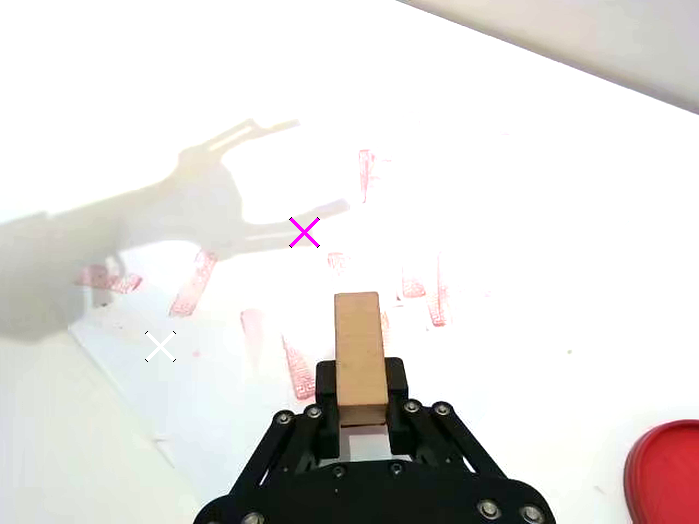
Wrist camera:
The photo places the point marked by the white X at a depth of 8.4in.
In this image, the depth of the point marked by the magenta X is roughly 9.6in.
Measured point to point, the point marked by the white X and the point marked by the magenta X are 3.8in apart.
